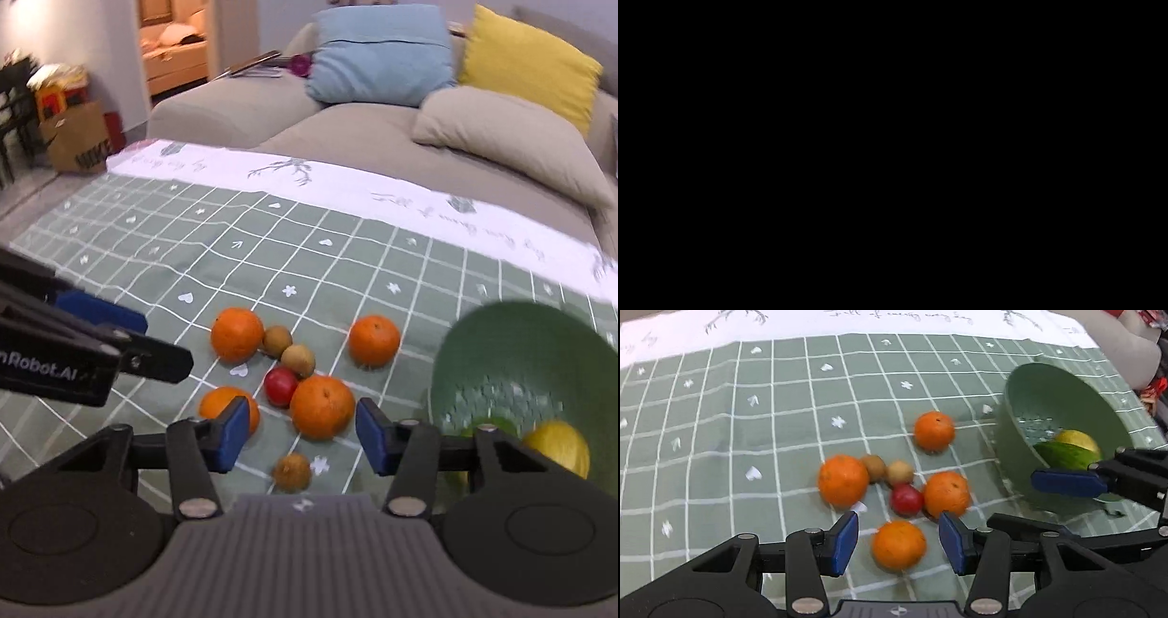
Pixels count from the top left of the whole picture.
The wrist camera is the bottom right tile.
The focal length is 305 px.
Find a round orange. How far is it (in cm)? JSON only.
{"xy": [898, 546], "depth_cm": 22.7}
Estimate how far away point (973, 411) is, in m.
0.382
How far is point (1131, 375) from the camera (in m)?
0.990
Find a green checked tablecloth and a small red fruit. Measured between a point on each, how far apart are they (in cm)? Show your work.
Green checked tablecloth: pixel (693, 425), depth ≈ 28.5 cm
Small red fruit: pixel (905, 498), depth ≈ 27.1 cm
Offset in the image plane ≈ 24.7 cm
Depth offset = 28.5 - 27.1 = 1.4 cm
Total distance = √(offset in the image plane² + depth offset²) = √(24.7² + 1.4²) = 24.7 cm
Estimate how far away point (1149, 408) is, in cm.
105.5
